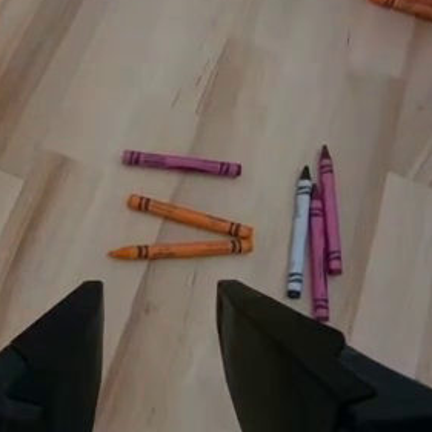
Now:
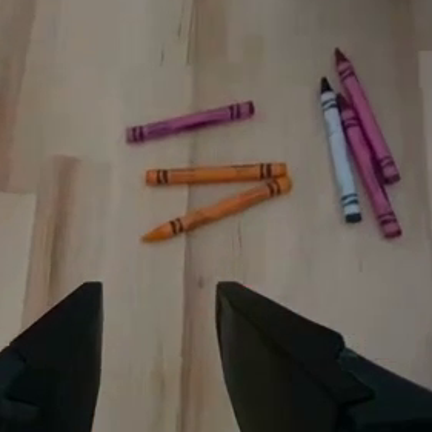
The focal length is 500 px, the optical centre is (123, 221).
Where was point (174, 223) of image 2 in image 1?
[141, 249]
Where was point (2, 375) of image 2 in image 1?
on the gripper
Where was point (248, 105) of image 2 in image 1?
[237, 167]
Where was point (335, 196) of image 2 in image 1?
[285, 270]
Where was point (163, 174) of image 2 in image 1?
[145, 202]
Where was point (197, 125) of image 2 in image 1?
[188, 169]
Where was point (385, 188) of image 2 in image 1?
[327, 277]
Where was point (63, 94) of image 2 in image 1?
[78, 99]
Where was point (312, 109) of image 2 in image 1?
[289, 190]
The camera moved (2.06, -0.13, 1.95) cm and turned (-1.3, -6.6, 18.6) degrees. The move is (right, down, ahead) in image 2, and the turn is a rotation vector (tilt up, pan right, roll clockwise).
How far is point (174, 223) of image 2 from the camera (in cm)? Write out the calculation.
Match in image 1: (141, 249)
Lens distortion: small
Without the rotation = (141, 249) rotated by (1.3, 6.6, -18.6) degrees = (204, 221)
Disparity in x = 204 − 174 = 30 px
Pixels from centre = 204 − 123 = 81 px
Depth = (focal length × move right − pixels from centre × move ahead) ÷ disparity = (500 × 2.06 − 81 × 1.95) ÷ 30 = (1030 − 157.95) ÷ 30 = 872.05 ÷ 30 = 29.1 cm
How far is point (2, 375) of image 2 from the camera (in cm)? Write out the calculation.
Match in image 1: it moves with the camera, so can't triangulate
Depth by eye ≈ 6.4 cm
